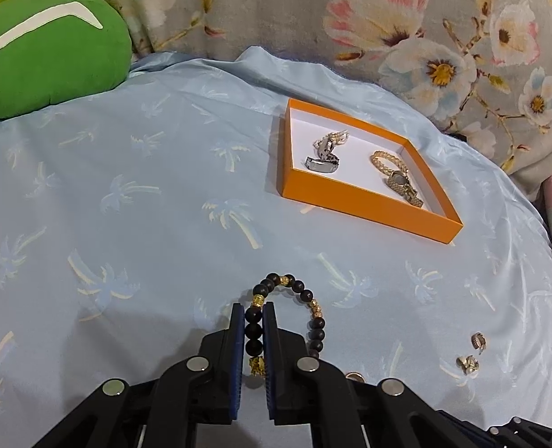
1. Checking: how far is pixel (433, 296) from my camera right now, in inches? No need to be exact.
8
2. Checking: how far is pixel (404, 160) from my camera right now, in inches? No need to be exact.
16
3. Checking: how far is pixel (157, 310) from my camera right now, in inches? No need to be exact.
5
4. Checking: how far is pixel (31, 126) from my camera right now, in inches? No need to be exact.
9
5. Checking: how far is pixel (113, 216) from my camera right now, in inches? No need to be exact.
7
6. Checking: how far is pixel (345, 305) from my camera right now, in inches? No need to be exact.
7
